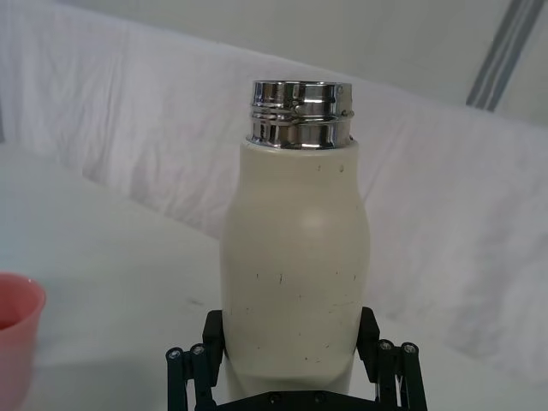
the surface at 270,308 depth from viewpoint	14 centimetres.
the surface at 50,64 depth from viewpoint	72 centimetres.
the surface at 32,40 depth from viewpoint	73 centimetres.
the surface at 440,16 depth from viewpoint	61 centimetres.
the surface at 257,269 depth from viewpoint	13 centimetres.
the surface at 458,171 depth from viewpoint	47 centimetres.
